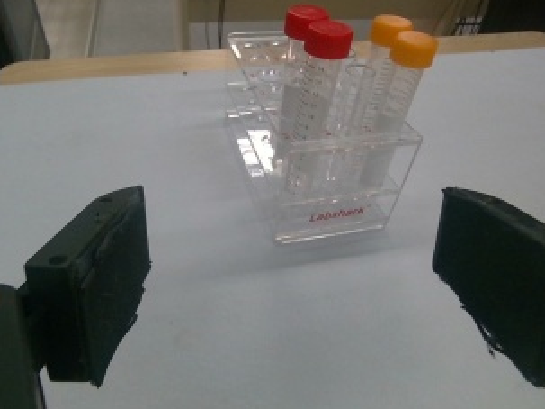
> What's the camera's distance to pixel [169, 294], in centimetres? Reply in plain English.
Pixel [169, 294] has a depth from the camera of 21.3 cm.
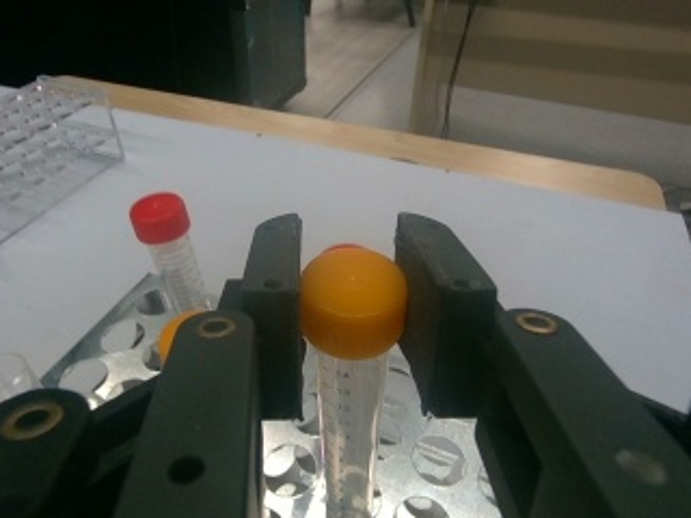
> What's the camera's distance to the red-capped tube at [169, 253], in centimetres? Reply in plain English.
The red-capped tube at [169, 253] has a depth from the camera of 17.7 cm.
